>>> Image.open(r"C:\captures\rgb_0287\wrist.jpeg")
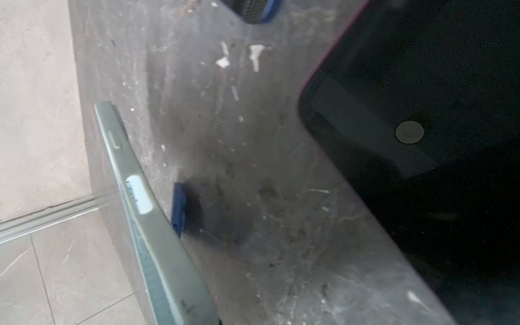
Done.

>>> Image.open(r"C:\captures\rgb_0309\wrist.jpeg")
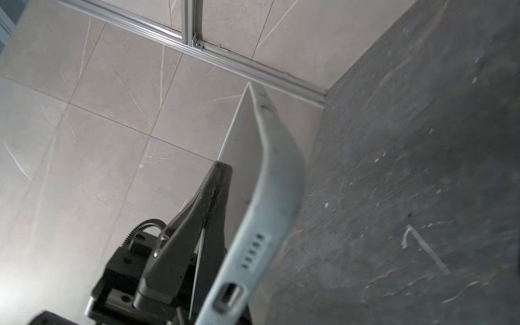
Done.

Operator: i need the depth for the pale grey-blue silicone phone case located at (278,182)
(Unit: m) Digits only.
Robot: 0.062
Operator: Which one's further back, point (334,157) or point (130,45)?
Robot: point (130,45)
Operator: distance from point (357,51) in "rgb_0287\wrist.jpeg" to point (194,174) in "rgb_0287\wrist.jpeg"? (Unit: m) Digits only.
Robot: 0.139
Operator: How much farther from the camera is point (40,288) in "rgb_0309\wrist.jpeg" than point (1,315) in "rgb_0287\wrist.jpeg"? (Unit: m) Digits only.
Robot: 0.080
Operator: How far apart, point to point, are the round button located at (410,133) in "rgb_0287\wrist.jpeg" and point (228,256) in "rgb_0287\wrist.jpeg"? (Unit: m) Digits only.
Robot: 0.142
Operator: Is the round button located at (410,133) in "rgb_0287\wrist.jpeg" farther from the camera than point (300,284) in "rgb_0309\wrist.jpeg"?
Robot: No.
